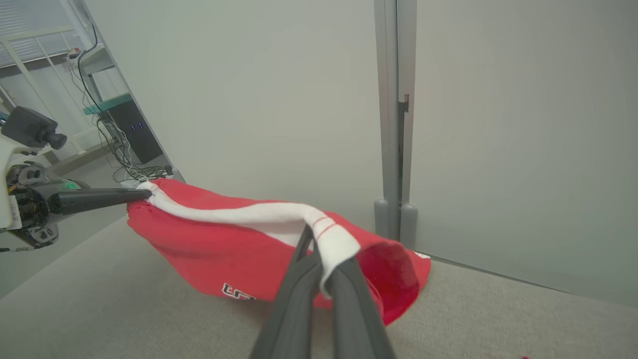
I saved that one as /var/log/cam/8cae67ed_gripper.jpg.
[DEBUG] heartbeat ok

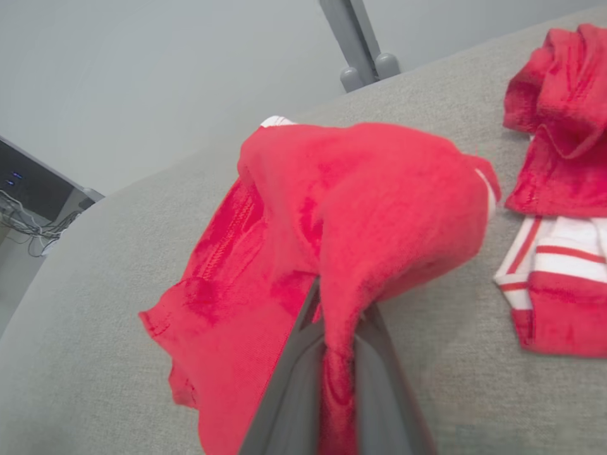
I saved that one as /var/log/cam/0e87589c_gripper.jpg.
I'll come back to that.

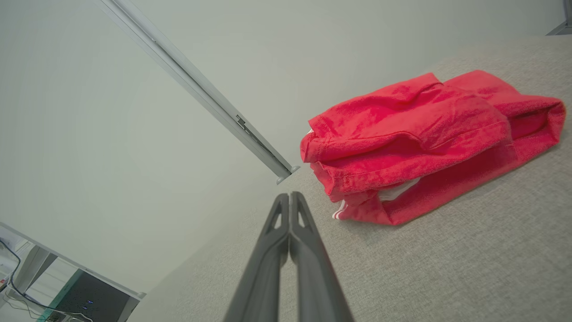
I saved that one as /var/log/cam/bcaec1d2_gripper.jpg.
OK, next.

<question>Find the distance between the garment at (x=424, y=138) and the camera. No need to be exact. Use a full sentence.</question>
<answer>Along the camera's viewing axis, the garment at (x=424, y=138) is 170 millimeters out.</answer>
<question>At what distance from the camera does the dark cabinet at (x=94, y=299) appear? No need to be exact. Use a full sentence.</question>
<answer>The dark cabinet at (x=94, y=299) has a depth from the camera of 1644 millimeters.</answer>
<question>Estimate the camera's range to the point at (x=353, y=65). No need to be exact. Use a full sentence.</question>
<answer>Judging by eye, the point at (x=353, y=65) is 651 millimeters from the camera.</answer>
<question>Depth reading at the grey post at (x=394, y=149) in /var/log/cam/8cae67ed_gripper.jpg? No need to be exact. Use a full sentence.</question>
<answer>The distance between the camera and the grey post at (x=394, y=149) in /var/log/cam/8cae67ed_gripper.jpg comes out to 558 millimeters.</answer>
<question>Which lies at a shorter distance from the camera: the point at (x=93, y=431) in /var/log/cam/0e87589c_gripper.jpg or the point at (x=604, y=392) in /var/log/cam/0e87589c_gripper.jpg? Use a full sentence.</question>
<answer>In the depth comparison of the point at (x=93, y=431) in /var/log/cam/0e87589c_gripper.jpg and the point at (x=604, y=392) in /var/log/cam/0e87589c_gripper.jpg, the closer one is the point at (x=604, y=392) in /var/log/cam/0e87589c_gripper.jpg.</answer>
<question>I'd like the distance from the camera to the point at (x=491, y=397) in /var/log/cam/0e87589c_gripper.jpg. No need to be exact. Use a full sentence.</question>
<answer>The picture puts the point at (x=491, y=397) in /var/log/cam/0e87589c_gripper.jpg at a depth of 119 millimeters.</answer>
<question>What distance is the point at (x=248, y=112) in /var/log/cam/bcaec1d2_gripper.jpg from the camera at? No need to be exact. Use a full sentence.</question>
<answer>The estimated depth of the point at (x=248, y=112) in /var/log/cam/bcaec1d2_gripper.jpg from the camera is 706 millimeters.</answer>
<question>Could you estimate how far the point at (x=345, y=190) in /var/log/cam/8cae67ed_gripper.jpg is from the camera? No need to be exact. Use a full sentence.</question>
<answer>The distance between the camera and the point at (x=345, y=190) in /var/log/cam/8cae67ed_gripper.jpg comes out to 697 millimeters.</answer>
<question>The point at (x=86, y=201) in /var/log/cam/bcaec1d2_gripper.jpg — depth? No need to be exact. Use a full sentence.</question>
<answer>Looking through the camera, the point at (x=86, y=201) in /var/log/cam/bcaec1d2_gripper.jpg is about 823 millimeters away.</answer>
